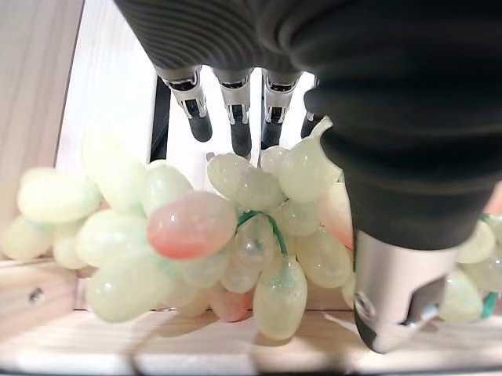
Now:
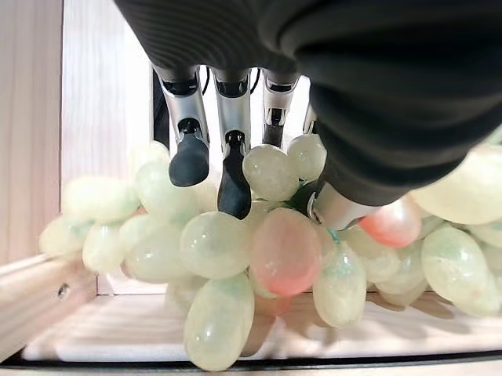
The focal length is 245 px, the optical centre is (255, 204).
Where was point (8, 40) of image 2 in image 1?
[17, 41]
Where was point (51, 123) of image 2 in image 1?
[50, 128]
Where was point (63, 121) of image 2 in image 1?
[63, 128]
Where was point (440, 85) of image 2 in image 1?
on the gripper
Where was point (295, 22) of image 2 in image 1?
on the gripper
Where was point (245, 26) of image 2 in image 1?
on the gripper
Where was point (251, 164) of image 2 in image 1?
moved
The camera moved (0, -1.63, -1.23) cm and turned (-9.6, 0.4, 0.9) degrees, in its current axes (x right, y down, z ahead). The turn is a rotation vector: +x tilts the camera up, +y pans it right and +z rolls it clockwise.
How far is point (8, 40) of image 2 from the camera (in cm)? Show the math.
In image 1: (17, 41)
Lens distortion: too large to triangulate
Depth by eye ≈ 10.9 cm
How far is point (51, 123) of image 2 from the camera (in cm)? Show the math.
In image 1: (50, 128)
Lens distortion: small
Without the rotation = (50, 128) rotated by (9.6, -0.4, -0.9) degrees = (31, 83)
Parallax in y = 83 − 123 = -40 px
Pixels from centre = 83 − 204 = -121 px
Depth = (focal length × move down − pixels from centre × move ahead) ÷ parallax = (245 × (-1.63) − (-121) × (-1.23)) ÷ (-40) = (-399.35 − 148.83) ÷ (-40) = -548.18 ÷ (-40) = 13.7 cm
